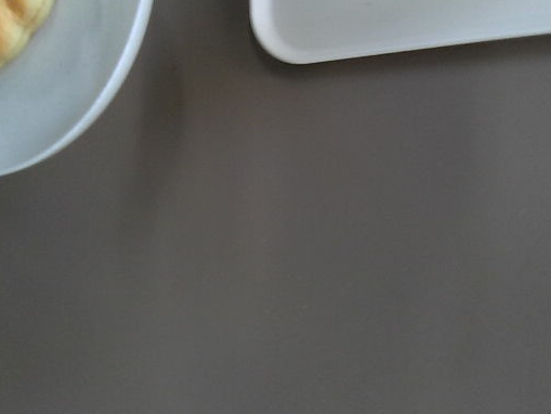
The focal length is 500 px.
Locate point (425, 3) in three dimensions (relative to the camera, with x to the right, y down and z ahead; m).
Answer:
(0.084, -0.113, 0.278)

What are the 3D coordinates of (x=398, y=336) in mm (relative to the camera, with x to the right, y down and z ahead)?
(75, 78, 307)

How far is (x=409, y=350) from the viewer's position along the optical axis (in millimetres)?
306

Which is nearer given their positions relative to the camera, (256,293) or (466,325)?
(466,325)

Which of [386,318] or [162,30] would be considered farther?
[162,30]

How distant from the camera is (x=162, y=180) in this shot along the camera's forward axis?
0.358 meters

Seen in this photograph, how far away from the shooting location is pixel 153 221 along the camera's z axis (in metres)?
0.365

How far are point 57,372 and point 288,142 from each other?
27.8 cm

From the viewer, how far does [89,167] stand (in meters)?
0.381

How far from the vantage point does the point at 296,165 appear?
320 millimetres

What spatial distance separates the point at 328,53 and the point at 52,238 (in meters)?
0.264

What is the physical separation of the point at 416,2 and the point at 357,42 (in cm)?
3.8

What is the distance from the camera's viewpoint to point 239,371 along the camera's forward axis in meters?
0.352

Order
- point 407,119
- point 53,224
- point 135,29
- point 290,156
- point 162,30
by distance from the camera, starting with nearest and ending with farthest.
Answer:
1. point 135,29
2. point 407,119
3. point 290,156
4. point 162,30
5. point 53,224

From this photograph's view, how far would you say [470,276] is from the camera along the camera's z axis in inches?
11.34

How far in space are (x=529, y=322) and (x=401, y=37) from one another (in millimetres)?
174

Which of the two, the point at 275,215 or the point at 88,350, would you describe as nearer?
the point at 275,215

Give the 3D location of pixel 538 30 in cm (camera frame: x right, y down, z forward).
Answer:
(13.6, -9.1, 26.0)

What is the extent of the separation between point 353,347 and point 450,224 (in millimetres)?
98

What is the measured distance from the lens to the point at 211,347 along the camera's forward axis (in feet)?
1.177

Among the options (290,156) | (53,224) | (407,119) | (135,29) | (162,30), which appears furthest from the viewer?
(53,224)

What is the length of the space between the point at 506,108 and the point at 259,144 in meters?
0.147

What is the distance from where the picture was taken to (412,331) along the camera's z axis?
0.304 meters
